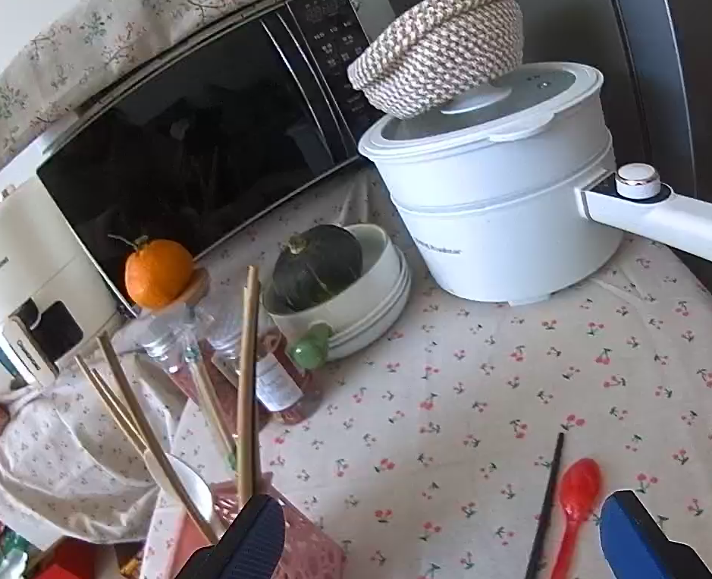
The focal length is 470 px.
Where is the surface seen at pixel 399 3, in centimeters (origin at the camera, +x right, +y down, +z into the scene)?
(5.3, -54.6, 76.5)

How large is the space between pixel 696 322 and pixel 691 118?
22.8cm

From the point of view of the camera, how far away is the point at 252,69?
0.527 meters

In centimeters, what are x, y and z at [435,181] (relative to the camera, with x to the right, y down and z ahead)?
(6.0, -8.6, 36.0)

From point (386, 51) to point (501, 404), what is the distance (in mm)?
303

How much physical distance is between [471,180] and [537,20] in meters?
0.324

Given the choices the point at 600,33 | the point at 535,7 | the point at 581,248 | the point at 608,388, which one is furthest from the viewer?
the point at 535,7

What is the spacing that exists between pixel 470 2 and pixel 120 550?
92.2 centimetres

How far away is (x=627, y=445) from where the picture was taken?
0.259m

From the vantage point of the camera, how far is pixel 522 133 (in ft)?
0.972

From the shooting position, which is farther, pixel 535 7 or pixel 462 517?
pixel 535 7

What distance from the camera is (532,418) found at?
0.317 meters

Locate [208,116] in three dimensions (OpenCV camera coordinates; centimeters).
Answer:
(-18.8, -21.8, 53.6)

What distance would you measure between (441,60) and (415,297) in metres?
0.255

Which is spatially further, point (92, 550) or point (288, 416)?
point (92, 550)

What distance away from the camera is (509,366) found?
36.8cm

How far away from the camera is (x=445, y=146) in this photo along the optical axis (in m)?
0.331

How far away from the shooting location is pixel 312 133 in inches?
23.02

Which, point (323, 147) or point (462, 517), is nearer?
point (462, 517)

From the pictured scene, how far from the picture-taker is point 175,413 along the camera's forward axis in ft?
2.084

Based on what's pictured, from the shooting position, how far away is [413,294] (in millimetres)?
512

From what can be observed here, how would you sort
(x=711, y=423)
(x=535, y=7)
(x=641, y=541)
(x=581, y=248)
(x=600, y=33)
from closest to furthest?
(x=641, y=541)
(x=711, y=423)
(x=581, y=248)
(x=600, y=33)
(x=535, y=7)

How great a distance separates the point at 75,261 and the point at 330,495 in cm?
53.6
